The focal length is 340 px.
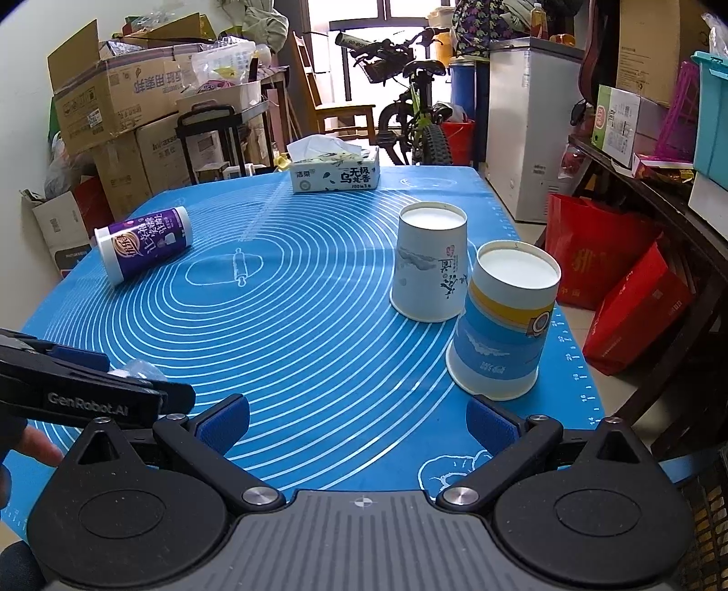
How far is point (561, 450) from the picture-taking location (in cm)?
7.8

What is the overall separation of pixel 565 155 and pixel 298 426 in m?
1.36

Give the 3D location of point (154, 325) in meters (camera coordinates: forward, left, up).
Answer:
(0.295, 0.210, -0.005)

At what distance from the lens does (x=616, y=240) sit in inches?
30.79

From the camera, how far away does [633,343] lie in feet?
2.15

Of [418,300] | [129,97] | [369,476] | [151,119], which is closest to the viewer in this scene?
[369,476]

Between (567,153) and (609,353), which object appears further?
(567,153)

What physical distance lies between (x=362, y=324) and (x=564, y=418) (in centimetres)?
17.1

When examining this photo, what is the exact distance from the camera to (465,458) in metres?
0.18

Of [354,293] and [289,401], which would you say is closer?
[289,401]

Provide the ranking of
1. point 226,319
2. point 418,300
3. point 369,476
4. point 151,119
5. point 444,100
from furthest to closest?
point 444,100, point 151,119, point 226,319, point 418,300, point 369,476

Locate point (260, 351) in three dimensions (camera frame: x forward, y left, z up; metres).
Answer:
(0.261, 0.083, -0.025)

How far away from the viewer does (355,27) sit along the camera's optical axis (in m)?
2.12

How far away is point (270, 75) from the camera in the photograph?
4.487ft

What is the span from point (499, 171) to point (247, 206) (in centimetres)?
149.8

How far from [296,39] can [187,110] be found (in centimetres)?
125.9

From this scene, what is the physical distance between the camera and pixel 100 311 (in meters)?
0.32

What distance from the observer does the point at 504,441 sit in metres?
0.10

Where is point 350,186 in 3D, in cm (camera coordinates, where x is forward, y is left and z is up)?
(49.9, 2.1, 20.7)

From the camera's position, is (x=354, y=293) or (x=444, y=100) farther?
(x=444, y=100)

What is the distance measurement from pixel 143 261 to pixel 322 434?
1.058 ft

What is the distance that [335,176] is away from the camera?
491mm
